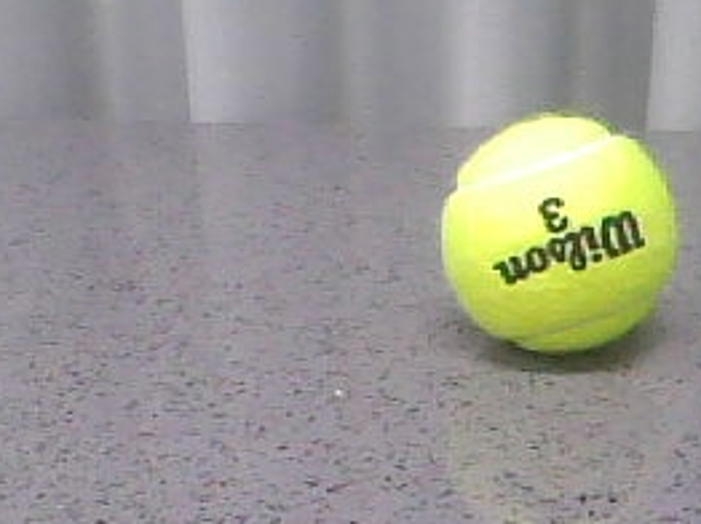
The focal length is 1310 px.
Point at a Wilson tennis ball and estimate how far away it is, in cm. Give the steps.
Pixel: (557, 215)
Opposite edges: (442, 233), (678, 233)
Apparent size = 678 − 442 = 236 px
Actual size ≈ 6.6 cm
Depth = focal length × actual size / apparent size = 1310 × 6.6 / 236 = 36.6 cm
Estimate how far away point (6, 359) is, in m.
0.390
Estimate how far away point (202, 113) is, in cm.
65.2
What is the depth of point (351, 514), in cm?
30.4
